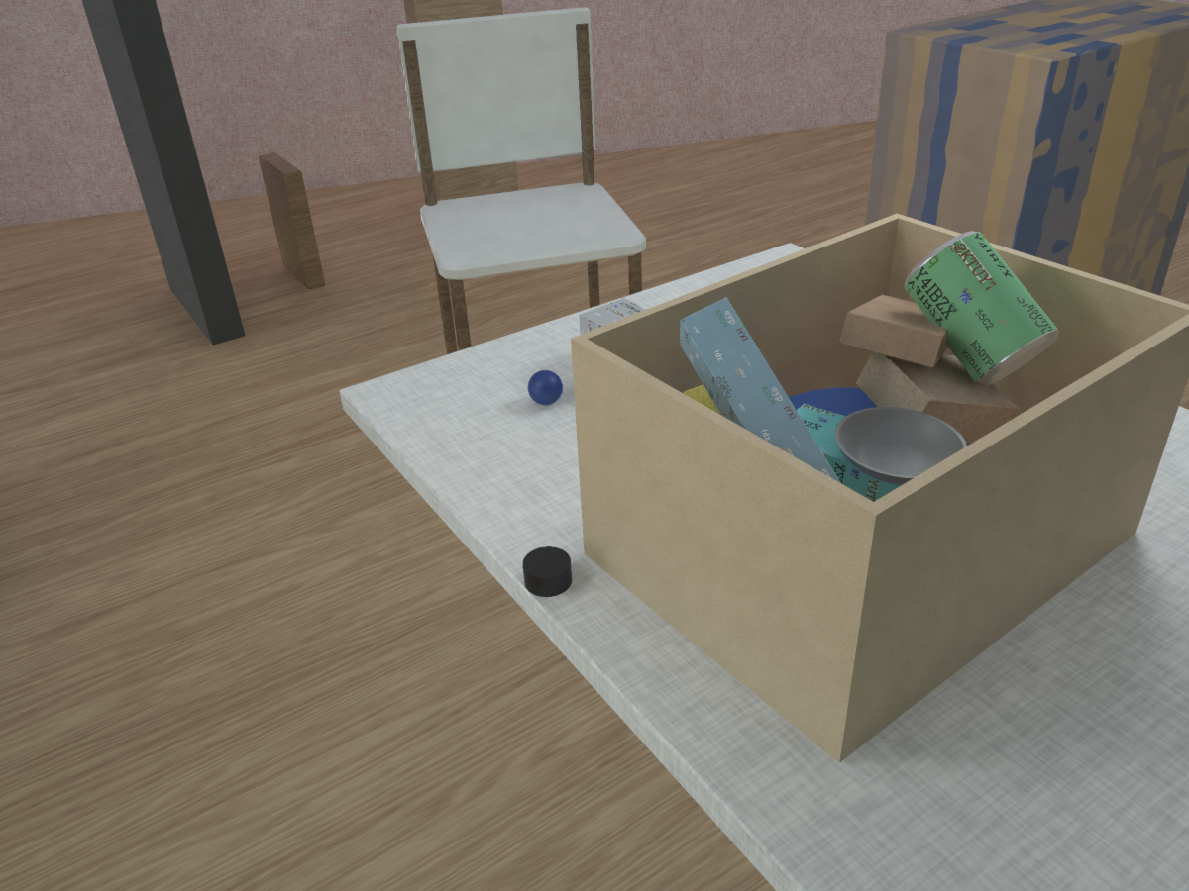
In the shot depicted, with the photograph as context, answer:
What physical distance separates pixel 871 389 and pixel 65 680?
1.50 m

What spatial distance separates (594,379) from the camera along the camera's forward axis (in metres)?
0.76

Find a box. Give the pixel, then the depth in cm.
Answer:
(895, 331), 77.2 cm

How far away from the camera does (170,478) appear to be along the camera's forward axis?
2.19 meters

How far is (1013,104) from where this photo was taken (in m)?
1.74

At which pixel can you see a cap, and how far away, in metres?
(547, 571), 0.837 metres

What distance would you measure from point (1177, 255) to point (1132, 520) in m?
2.55

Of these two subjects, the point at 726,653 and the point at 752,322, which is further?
the point at 752,322

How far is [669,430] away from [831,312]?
0.33 m

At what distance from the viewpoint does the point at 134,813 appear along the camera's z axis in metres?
1.45

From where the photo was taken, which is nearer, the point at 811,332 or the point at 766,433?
the point at 766,433

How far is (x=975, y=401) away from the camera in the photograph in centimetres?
78.3

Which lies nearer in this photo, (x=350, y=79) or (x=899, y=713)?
(x=899, y=713)

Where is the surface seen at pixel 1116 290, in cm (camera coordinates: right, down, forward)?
(43.1, -12.8, 80.5)

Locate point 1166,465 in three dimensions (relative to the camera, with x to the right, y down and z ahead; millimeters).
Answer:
(566, 20, 964)

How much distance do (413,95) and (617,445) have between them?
63.36 inches

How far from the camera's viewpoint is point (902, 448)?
0.75 m

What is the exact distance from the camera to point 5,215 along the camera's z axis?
11.829 feet

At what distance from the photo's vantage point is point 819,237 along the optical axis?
320.6cm
